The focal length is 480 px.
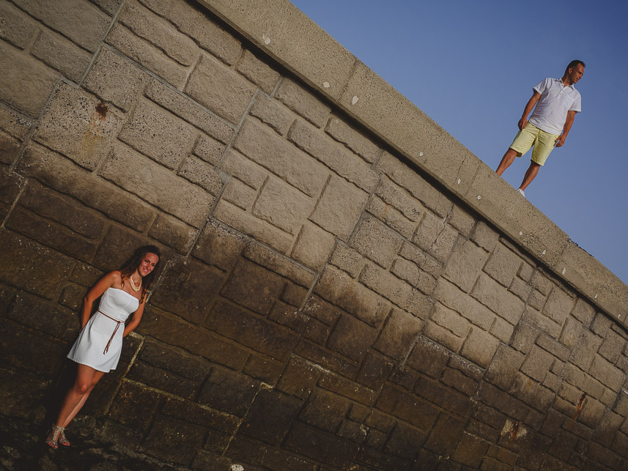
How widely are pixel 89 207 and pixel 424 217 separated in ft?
9.48

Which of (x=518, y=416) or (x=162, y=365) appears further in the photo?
(x=518, y=416)

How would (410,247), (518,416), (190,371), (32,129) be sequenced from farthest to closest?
(518,416)
(410,247)
(190,371)
(32,129)

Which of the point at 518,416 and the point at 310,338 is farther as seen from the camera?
the point at 518,416

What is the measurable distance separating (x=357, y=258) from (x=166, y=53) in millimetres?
2265

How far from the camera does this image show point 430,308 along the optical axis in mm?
4785

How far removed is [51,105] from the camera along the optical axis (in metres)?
3.27

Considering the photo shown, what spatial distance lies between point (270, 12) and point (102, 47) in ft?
4.00

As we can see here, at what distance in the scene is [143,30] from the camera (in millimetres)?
3407

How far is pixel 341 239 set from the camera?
427 centimetres

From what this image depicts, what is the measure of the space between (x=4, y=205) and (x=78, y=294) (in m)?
0.77

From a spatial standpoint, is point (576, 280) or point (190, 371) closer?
point (190, 371)

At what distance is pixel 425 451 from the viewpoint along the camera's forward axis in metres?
5.03

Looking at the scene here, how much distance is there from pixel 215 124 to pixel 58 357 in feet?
6.74

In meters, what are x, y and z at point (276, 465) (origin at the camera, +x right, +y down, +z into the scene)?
(-0.33, 2.07, 4.34)

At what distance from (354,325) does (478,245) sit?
157 centimetres

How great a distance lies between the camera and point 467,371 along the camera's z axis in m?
5.13

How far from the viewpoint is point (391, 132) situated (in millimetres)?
4215

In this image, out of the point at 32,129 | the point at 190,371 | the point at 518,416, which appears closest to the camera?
the point at 32,129

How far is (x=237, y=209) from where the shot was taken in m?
3.84

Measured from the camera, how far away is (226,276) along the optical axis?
3898mm

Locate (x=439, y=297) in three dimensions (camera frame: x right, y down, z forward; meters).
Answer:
(1.25, 0.61, 4.82)

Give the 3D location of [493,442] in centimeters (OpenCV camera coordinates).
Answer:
(203, 234, 543)
